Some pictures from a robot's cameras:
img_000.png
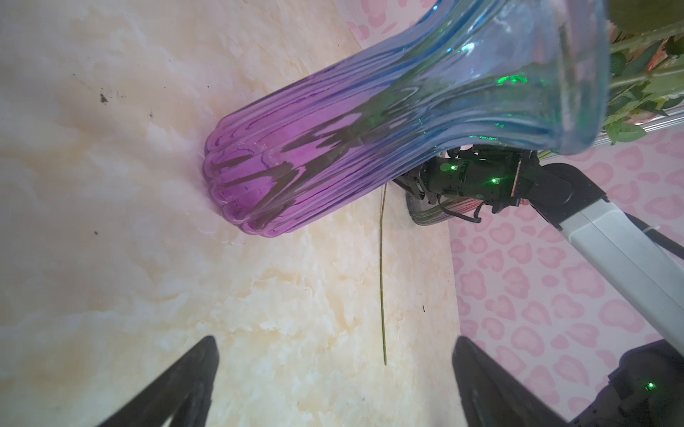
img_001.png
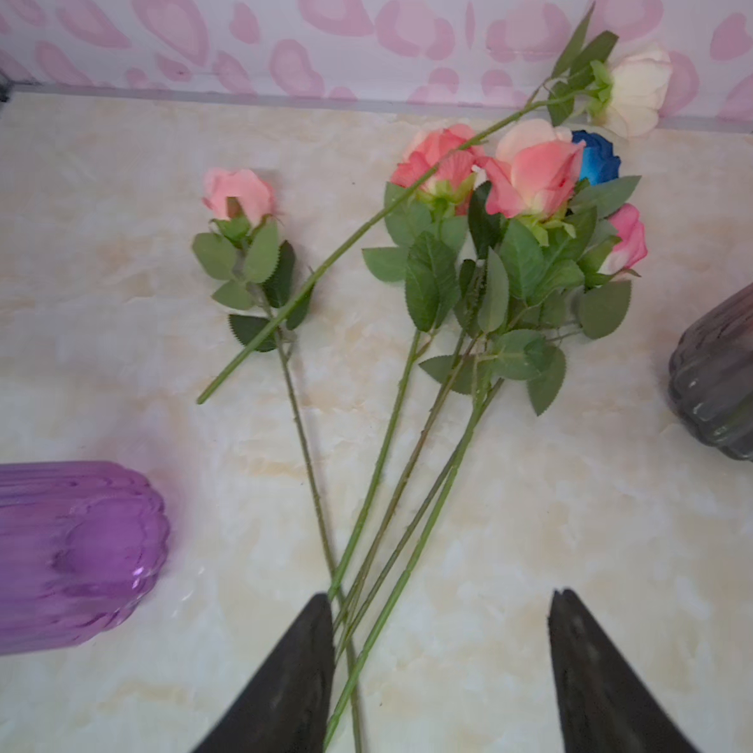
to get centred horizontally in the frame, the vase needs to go right.
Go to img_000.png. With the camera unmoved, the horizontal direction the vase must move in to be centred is left.
